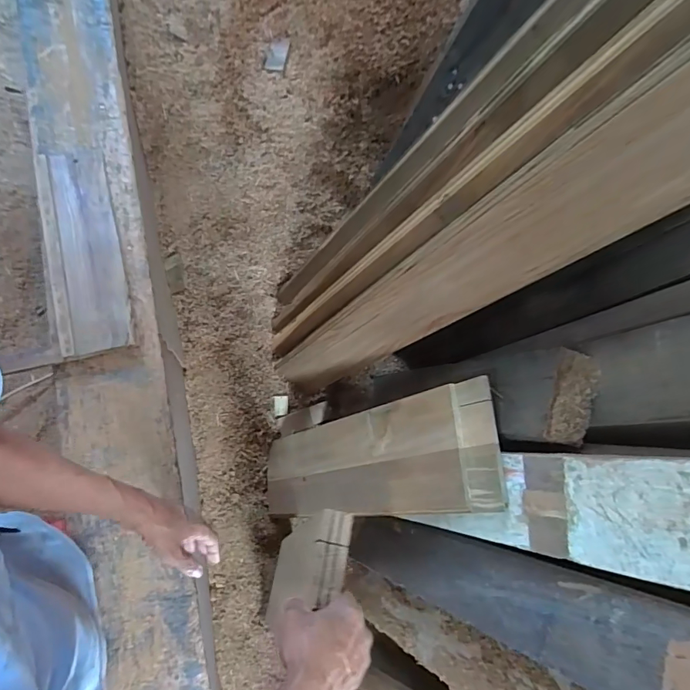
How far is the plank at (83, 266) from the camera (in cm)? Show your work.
Opposite edges: (69, 151), (96, 354)
Physical size ≈ 35.4 cm
Size in pixels = √((96 - 69)² + (354 - 151)²) = 205 px
Focal length ≈ 450 px
Depth = focal length · physical size / size in pixels = 450 · 35.4 / 205 = 77.7 cm
